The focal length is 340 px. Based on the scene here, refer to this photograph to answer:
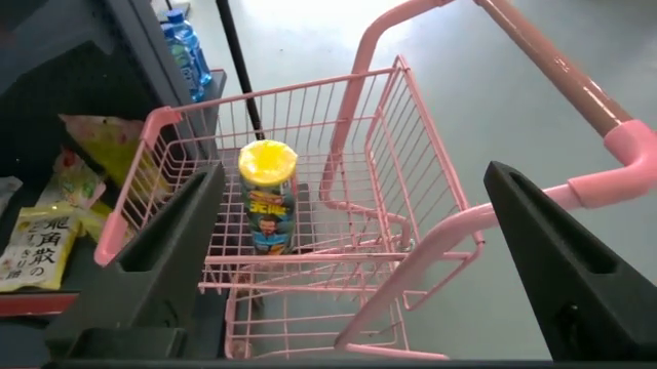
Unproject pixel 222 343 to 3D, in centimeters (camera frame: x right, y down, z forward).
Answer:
(-26.8, 40.4, 85.7)

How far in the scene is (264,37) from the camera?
229.3 cm

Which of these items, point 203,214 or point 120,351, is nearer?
point 120,351

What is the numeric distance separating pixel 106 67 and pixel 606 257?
0.672 m

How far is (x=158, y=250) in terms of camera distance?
0.085 meters

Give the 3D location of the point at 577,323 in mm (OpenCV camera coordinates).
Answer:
(55, 30, 74)

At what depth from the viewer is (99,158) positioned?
2.082 feet

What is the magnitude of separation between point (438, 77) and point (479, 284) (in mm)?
1230

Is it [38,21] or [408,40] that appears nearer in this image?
[38,21]

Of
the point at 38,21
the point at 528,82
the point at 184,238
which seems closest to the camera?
the point at 184,238

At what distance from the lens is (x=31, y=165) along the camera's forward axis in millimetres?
727

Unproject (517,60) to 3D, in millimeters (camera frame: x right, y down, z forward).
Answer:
(1124, -740, 1968)

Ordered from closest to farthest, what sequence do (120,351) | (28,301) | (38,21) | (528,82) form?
(120,351), (38,21), (28,301), (528,82)

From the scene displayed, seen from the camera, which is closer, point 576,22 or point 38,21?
point 38,21

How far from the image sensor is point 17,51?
1.155 ft

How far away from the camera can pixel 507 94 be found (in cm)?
176.5

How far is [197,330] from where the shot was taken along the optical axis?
33.47 inches

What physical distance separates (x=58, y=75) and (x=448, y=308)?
3.778 ft

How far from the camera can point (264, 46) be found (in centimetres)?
222.3

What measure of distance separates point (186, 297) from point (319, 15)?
8.662ft

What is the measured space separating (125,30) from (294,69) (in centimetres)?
160.3

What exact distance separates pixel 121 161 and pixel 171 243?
0.650m

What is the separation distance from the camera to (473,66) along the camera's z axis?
194.6 cm
